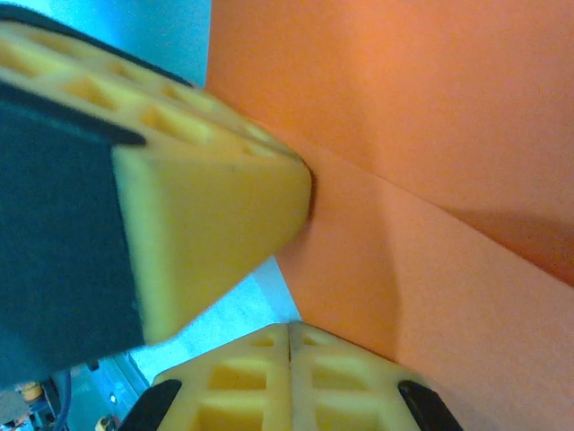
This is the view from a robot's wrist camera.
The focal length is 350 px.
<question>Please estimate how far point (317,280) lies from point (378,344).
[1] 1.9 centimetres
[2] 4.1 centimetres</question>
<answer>[1] 1.9 centimetres</answer>
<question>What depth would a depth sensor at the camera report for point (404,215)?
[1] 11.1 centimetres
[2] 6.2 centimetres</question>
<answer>[2] 6.2 centimetres</answer>
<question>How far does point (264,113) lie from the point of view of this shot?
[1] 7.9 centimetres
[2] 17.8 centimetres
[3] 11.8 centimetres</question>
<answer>[1] 7.9 centimetres</answer>
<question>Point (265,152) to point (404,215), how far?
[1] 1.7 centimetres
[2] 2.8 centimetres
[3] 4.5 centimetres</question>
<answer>[2] 2.8 centimetres</answer>
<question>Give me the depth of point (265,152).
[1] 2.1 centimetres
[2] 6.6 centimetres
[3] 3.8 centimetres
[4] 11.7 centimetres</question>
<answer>[2] 6.6 centimetres</answer>
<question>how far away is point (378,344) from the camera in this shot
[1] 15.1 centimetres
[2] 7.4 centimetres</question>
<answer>[2] 7.4 centimetres</answer>
